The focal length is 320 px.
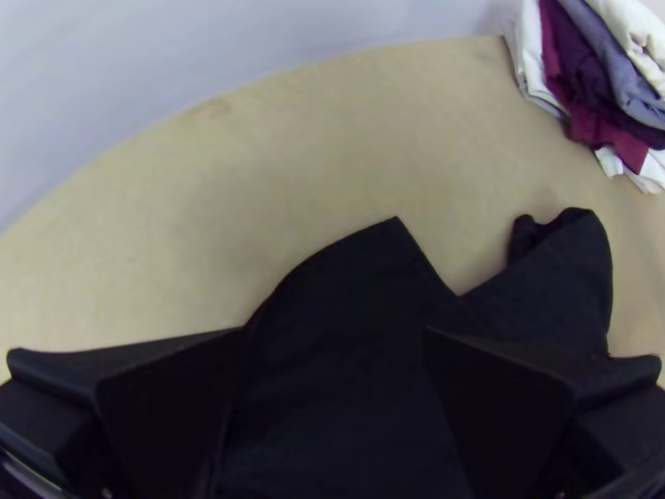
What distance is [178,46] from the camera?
0.685 feet

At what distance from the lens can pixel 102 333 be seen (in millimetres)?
144

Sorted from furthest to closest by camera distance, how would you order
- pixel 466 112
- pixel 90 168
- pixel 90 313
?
pixel 466 112 → pixel 90 168 → pixel 90 313

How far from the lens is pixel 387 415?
0.137 metres

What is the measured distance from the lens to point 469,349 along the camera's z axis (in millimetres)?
77

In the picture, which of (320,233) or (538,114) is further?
(538,114)

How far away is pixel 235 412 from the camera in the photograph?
13.5 cm

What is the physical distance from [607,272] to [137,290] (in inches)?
11.94

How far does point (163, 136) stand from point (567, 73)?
1.173ft

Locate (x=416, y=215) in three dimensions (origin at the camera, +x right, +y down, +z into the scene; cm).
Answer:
(5.4, -2.2, 20.0)

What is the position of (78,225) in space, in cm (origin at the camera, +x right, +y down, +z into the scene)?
(-16.8, -1.7, 16.0)

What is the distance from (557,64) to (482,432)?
13.12 inches

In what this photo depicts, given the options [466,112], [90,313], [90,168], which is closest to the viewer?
[90,313]

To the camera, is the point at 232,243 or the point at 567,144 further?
the point at 567,144

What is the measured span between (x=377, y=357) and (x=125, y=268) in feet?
0.494

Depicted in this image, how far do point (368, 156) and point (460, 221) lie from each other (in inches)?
3.02

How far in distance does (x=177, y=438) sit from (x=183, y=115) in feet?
0.693

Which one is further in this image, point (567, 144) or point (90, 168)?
point (567, 144)

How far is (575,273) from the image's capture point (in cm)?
16.0

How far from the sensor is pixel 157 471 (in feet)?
0.167

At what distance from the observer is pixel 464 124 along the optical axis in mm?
239

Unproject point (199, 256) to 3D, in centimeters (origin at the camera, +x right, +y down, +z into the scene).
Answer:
(-7.5, 0.4, 16.9)

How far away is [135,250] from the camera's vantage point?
0.163 m
